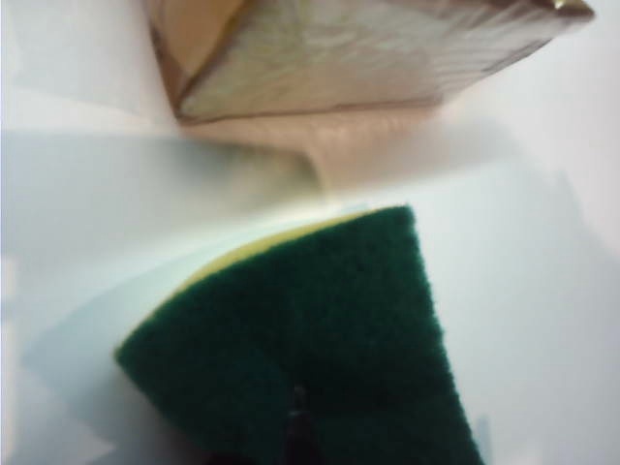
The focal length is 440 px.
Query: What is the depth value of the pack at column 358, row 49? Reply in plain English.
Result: Along the camera's viewing axis, the pack at column 358, row 49 is 3.8 inches out.
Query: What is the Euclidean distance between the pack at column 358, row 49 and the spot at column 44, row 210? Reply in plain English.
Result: A string stretched from the pack at column 358, row 49 to the spot at column 44, row 210 would measure 2.9 inches.
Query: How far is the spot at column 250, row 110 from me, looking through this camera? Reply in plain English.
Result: The range from the camera to the spot at column 250, row 110 is 4.4 inches.
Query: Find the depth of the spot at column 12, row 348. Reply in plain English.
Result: From the lens, the spot at column 12, row 348 is about 3.3 inches away.
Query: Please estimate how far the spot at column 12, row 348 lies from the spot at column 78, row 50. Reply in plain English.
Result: As the crow flies, the spot at column 12, row 348 to the spot at column 78, row 50 is 2.5 inches.
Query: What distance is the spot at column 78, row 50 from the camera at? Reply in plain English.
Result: In this image, the depth of the spot at column 78, row 50 is roughly 3.8 inches.
